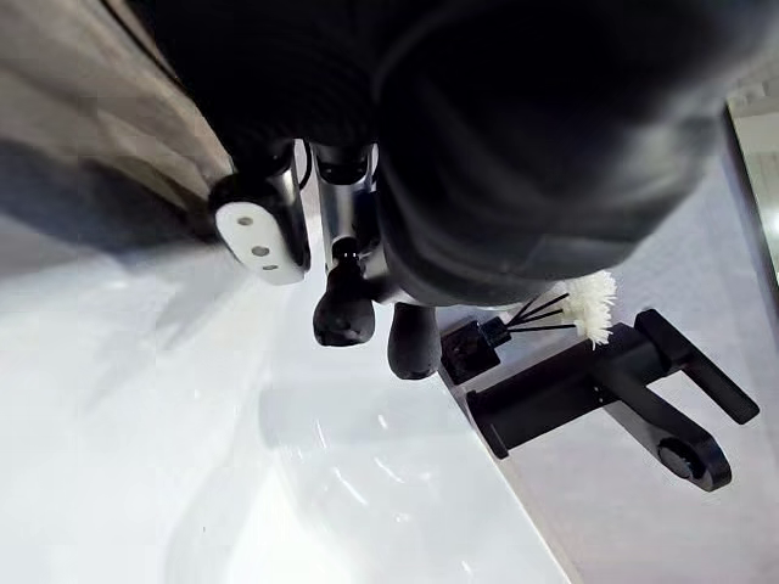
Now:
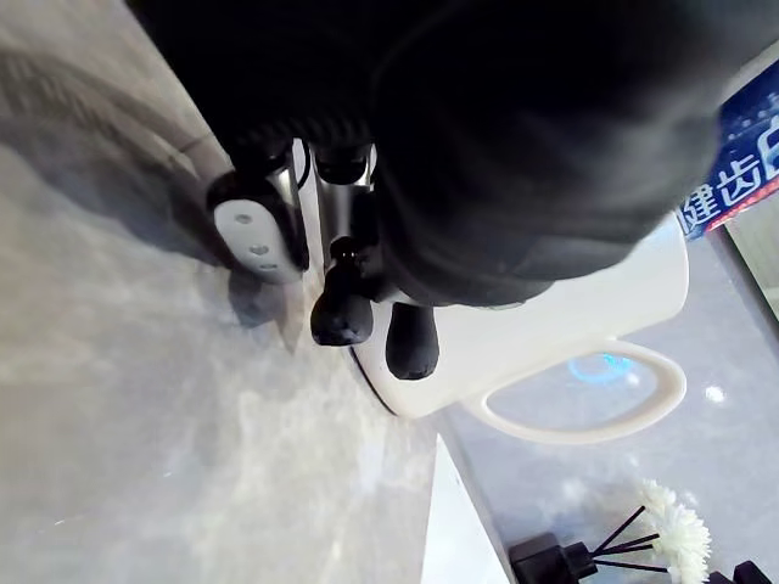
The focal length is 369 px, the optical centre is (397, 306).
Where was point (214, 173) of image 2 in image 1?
on the gripper
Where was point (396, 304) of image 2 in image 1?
on the gripper
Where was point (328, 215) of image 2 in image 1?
on the gripper
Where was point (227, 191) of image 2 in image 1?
on the gripper
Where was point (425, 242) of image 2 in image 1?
on the gripper
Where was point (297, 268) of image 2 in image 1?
on the gripper
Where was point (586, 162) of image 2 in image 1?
on the gripper
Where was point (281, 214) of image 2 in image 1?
on the gripper
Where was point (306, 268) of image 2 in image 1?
on the gripper
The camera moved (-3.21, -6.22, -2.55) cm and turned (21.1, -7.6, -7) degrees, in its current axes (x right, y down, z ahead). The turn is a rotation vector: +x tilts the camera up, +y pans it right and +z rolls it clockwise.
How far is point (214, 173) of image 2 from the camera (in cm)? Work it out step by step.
Same point in image 1: it moves with the camera, so can't triangulate
Estimated depth ≈ 9.8 cm
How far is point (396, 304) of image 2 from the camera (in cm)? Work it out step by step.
Same point in image 1: it moves with the camera, so can't triangulate
Estimated depth ≈ 11.3 cm
